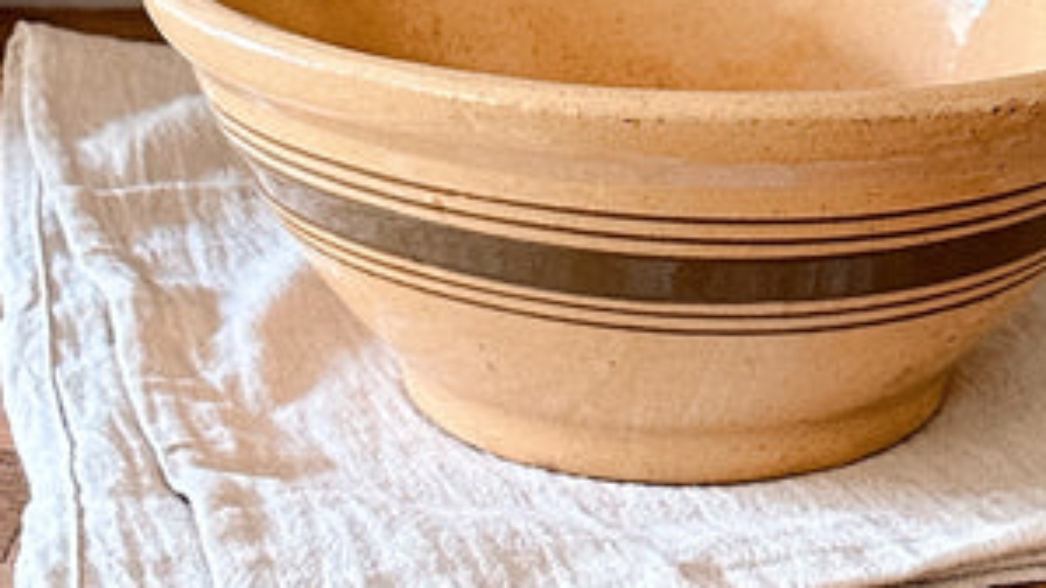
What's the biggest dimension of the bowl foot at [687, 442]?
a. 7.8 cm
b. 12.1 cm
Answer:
b. 12.1 cm
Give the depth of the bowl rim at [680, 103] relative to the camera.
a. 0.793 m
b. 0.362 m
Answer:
a. 0.793 m
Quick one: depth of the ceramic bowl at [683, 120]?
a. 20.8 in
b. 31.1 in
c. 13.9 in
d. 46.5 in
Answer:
b. 31.1 in
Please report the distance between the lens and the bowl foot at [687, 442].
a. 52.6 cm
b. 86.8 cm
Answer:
b. 86.8 cm
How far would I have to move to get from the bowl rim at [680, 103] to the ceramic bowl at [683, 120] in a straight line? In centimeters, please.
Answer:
0.5 cm.
